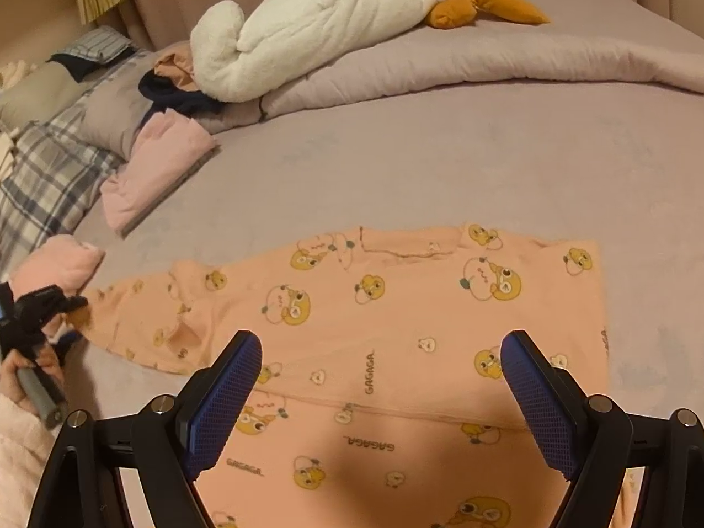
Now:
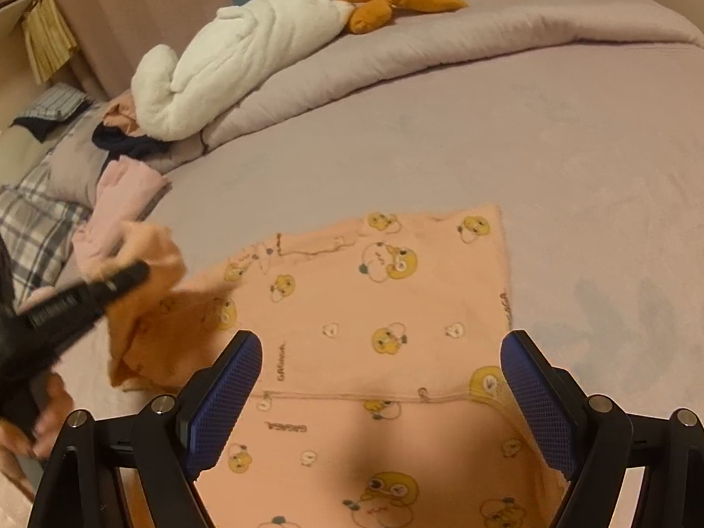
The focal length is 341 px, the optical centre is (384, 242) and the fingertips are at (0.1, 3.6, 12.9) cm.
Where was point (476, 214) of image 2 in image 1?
[581, 247]
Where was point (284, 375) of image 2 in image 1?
[372, 388]
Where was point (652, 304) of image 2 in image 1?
out of view
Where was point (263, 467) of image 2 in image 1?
[338, 484]
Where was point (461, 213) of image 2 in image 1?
[565, 243]
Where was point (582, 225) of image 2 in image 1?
[666, 275]
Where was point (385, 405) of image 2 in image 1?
[484, 430]
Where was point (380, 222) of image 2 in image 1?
[481, 236]
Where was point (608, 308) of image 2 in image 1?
[683, 356]
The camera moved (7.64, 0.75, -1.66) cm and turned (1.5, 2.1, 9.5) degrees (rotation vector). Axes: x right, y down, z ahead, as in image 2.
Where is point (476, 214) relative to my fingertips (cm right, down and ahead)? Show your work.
In image 1: (581, 247)
Lens distortion: too large to triangulate
Depth by eye ≈ 27.6 cm
Right of the camera ≈ 7.7 cm
Down from the camera ≈ -2.3 cm
From the fingertips = (right, down, depth) - fingertips = (7.7, -2.3, 27.6) - (0.1, 3.6, 12.9) = (7.6, -5.9, 14.7) cm
Is that point where the fingertips would close? no
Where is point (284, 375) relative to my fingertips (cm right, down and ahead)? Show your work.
In image 1: (372, 388)
Lens distortion: too large to triangulate
Depth by eye ≈ 23.9 cm
Right of the camera ≈ -7.7 cm
Down from the camera ≈ 10.2 cm
From the fingertips = (right, down, depth) - fingertips = (-7.7, 10.2, 23.9) - (0.1, 3.6, 12.9) = (-7.8, 6.6, 11.0) cm
Is that point where the fingertips would close? no
